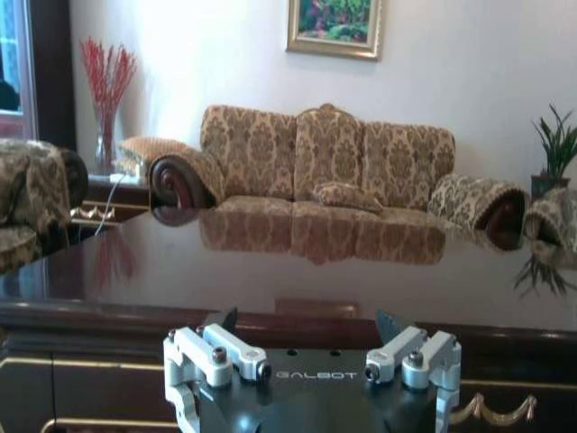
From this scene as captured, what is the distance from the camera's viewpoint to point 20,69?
2.058 meters

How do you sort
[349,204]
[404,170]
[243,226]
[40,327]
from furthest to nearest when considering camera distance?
[404,170]
[349,204]
[243,226]
[40,327]

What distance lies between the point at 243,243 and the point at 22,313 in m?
0.534

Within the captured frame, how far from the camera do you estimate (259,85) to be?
2.538m

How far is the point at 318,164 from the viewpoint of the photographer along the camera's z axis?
2.293 m

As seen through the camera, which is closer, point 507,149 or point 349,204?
point 349,204

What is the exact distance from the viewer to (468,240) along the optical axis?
4.065 ft

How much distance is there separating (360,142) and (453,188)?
0.722 m

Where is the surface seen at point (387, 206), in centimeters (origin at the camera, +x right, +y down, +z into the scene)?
(74.6, -7.5, 229.1)

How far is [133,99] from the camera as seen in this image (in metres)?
2.529

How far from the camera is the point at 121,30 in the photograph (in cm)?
244.5

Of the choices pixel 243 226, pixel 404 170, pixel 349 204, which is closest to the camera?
pixel 243 226

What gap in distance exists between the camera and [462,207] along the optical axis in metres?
1.905

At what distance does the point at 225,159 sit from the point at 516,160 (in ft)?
8.475

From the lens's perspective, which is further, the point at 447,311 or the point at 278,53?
the point at 278,53

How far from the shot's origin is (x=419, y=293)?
2.338ft

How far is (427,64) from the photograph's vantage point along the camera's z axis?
100.25 inches

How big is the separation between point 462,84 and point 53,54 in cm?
334.5

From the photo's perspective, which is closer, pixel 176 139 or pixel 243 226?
pixel 243 226

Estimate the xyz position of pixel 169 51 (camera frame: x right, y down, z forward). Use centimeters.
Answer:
(-104.0, -106.1, 247.9)

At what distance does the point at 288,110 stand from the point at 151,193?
1304 mm

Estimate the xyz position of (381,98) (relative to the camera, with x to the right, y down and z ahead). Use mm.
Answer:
(793, -793, 2580)

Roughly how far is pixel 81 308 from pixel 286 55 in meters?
2.317
